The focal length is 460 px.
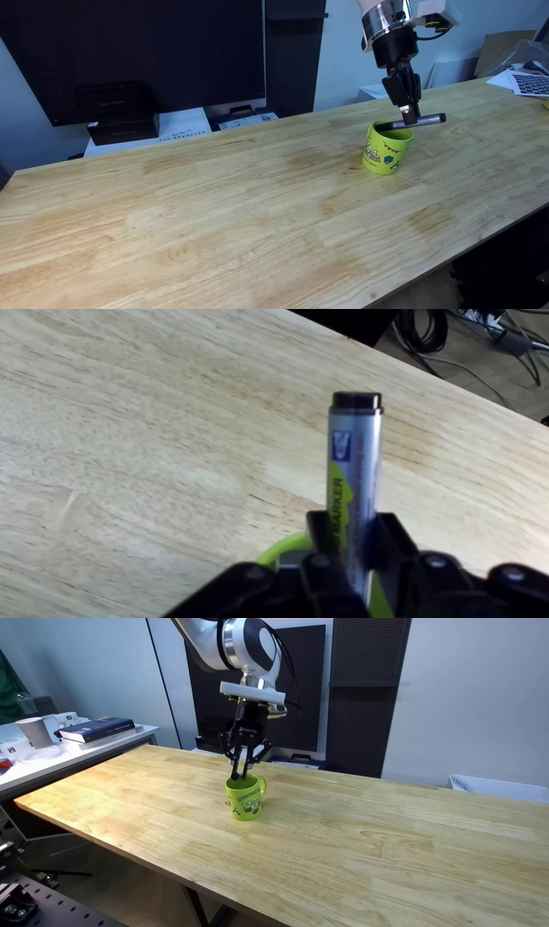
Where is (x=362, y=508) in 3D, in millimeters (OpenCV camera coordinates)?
(31, 16, 163)

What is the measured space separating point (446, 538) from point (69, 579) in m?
0.248

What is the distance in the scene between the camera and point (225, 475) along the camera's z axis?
0.301 meters

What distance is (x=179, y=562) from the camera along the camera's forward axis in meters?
0.275

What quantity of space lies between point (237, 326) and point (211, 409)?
7.1cm

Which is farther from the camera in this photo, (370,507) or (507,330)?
(507,330)

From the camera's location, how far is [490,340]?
4.417 feet

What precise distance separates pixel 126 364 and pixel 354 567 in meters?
0.219

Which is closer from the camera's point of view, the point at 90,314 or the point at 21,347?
the point at 21,347

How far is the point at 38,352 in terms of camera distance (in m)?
0.300

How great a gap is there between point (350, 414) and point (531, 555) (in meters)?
0.253

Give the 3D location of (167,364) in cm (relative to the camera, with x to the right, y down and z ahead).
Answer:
(-7.3, -6.8, 31.9)

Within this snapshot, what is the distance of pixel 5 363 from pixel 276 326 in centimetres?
18.5

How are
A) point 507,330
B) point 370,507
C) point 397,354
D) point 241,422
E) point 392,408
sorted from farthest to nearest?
point 507,330
point 397,354
point 392,408
point 241,422
point 370,507

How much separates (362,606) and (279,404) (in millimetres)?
242

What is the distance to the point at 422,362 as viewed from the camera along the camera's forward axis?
1261 mm

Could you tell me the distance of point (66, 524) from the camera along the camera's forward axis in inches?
10.50

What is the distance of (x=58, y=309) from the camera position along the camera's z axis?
0.314 m

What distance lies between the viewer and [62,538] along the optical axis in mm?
264

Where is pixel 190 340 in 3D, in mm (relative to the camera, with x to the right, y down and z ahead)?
(-59, -86, 330)

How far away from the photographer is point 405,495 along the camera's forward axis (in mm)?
328

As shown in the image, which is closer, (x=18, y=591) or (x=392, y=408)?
(x=18, y=591)

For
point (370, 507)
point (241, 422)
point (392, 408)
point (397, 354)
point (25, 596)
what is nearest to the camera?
point (370, 507)
